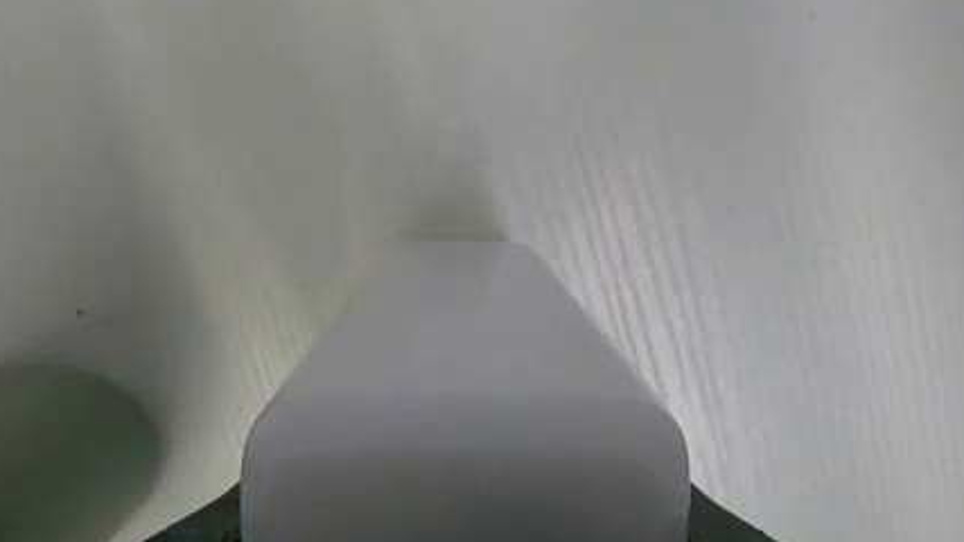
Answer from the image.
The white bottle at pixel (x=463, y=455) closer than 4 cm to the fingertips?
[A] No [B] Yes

[A]

